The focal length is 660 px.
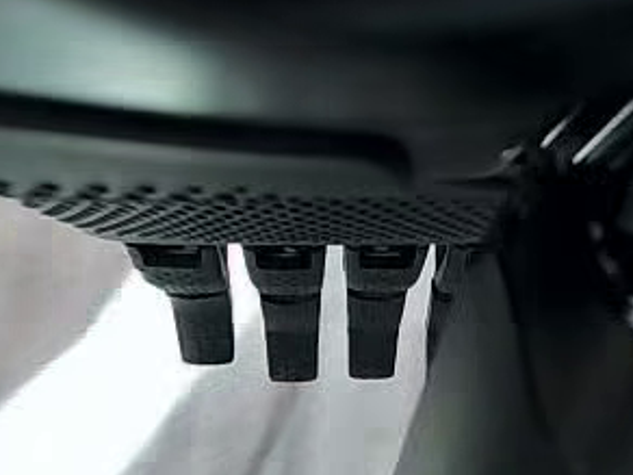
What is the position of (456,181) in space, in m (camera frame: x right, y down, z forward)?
(0.015, -0.006, 0.072)

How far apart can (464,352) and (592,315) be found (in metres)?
0.019

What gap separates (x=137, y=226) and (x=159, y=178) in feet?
0.066

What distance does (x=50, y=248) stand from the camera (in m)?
0.590

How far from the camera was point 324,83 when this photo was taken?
0.059 meters

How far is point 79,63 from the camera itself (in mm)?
60

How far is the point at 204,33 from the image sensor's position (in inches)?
2.25

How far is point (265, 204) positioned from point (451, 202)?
0.022 m

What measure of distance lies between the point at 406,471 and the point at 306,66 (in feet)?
0.197

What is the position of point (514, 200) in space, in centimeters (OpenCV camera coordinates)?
(2.2, -0.4, 7.3)

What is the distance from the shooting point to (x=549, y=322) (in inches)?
2.61

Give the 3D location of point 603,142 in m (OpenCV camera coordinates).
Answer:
(0.028, -0.009, 0.064)

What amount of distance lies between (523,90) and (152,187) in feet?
0.136

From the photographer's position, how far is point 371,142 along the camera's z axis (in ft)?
0.210

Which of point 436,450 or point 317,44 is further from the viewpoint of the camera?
point 436,450

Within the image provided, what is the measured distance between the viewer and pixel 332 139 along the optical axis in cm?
6.4

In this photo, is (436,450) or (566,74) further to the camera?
(436,450)

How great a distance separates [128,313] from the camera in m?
0.572

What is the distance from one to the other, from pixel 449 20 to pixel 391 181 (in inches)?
0.78

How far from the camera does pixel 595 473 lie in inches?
2.46
